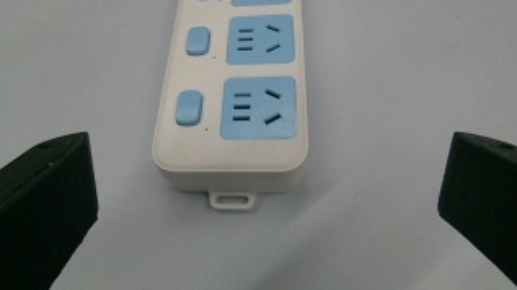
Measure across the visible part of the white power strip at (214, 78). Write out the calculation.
Real size ≈ 6.9 cm
Edges: (165, 78), (304, 78)
Size in pixels = 304 − 165 = 139 px
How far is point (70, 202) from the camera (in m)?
0.080
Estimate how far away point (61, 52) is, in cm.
23.8
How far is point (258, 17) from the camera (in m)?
0.192
